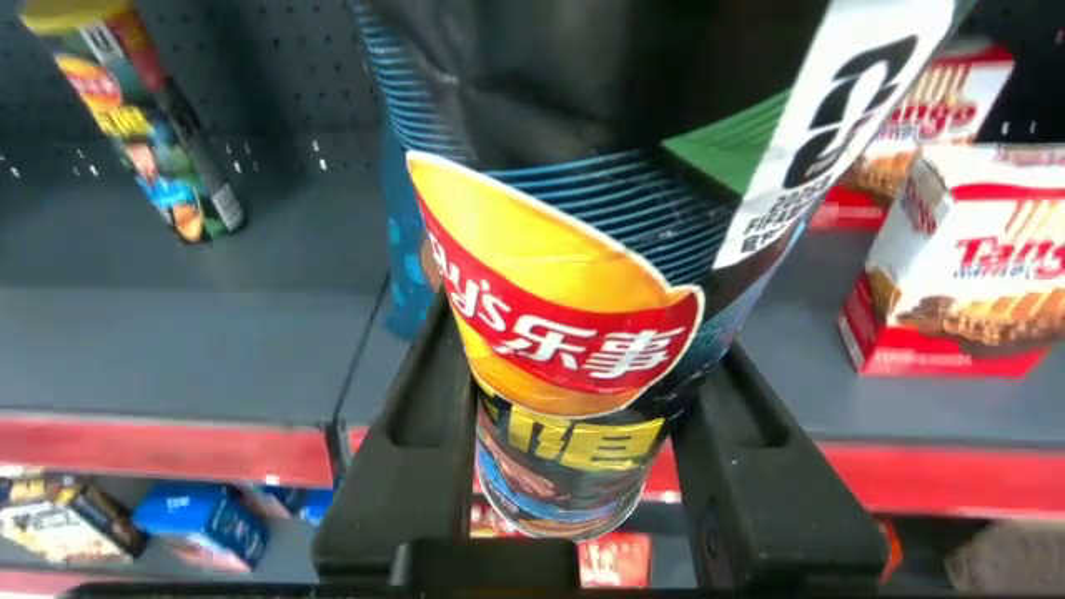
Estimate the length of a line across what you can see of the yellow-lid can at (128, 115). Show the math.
True size ~ 6.7 cm
Edges: (103, 134), (173, 83)
Size in the image = sqrt((173 - 103)**2 + (134 - 83)**2) = 87 px
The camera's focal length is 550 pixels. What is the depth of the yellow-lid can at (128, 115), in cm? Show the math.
Distance = focal length * true size / size in the image = 550 * 6.7 / 87 = 42.4 cm
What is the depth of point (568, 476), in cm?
10.2
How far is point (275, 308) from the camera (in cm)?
41.6
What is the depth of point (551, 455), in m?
0.096
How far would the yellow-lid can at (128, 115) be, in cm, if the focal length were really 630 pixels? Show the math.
Distance = focal length * true size / size in the image = 630 * 6.7 / 87 = 48.5 cm
